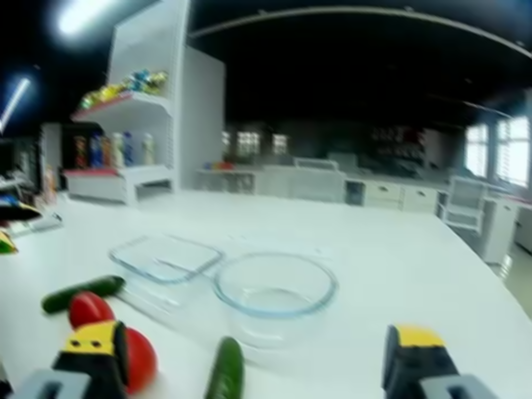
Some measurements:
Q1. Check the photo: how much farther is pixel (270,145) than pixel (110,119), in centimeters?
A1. about 261.5 cm

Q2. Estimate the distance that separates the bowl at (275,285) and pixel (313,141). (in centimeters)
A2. about 349.8 cm

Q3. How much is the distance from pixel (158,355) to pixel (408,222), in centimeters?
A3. about 92.9 cm

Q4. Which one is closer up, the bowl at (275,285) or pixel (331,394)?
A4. pixel (331,394)

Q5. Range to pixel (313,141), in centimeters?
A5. about 364.6 cm

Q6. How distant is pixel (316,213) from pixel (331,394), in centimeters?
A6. about 78.4 cm

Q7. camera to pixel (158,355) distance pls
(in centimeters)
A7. about 22.2 cm

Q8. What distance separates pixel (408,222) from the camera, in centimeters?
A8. about 83.1 cm

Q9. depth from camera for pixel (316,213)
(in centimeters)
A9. about 94.0 cm

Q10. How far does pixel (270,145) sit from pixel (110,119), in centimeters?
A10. about 284.3 cm

